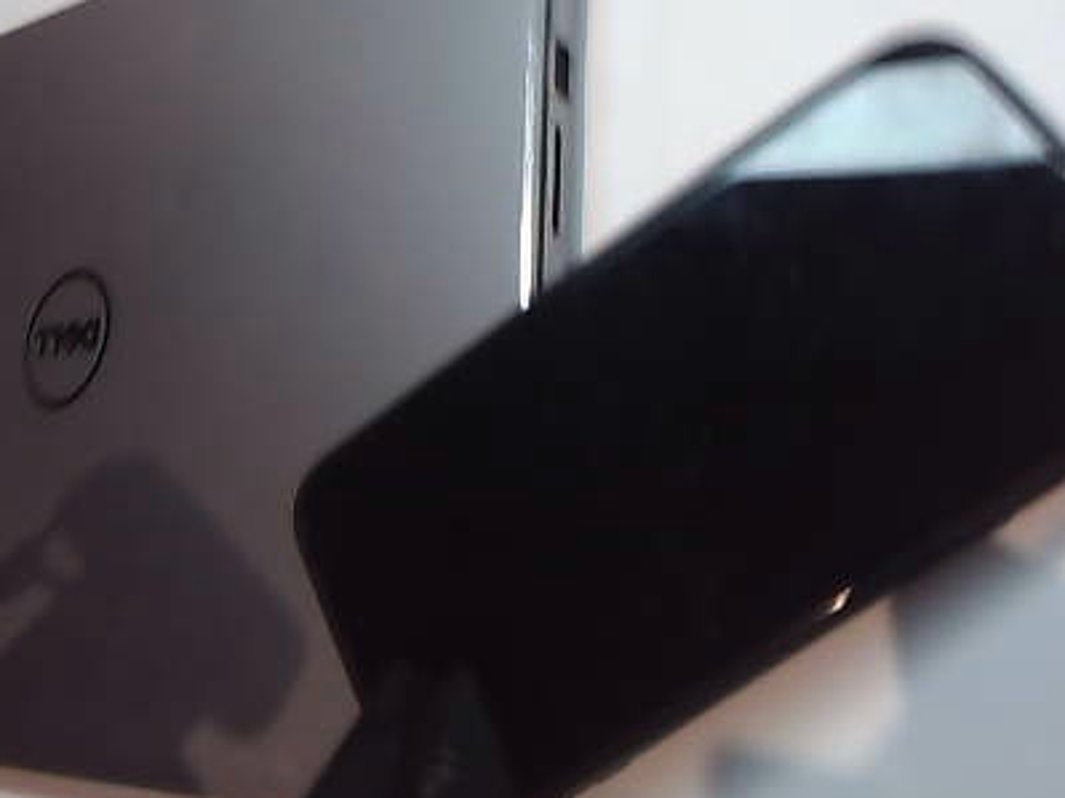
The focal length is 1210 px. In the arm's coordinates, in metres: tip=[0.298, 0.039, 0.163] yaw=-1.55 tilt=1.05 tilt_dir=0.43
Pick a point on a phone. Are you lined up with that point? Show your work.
Phone: pixel (892, 321)
Spot straight below the gripper: (968, 738)
Offset right in the image: about 0.001 m
Offset up in the image: about 0.064 m
Image right, in the arm's axes = (cos(yaw), sin(yaw)) = (cos(-1.55), sin(-1.55)) = (0.021, -1.000)
Image up, in the arm's axes = (-sin(yaw), cos(yaw)) = (1.000, 0.021)
Move = offset right * image right + offset up * image up = 0.001 * (0.021, -1.000) + 0.064 * (1.000, 0.021) = (0.064, 0.000) m
New position = tip + move = (0.298, 0.039) + (0.064, 0.000) = (0.362, 0.039) m
Length of the move = sqrt(0.064^2 + 0.000^2) = 0.064 m
Lined up (within 0.02 m)? 0.064 >= 0.02, so no
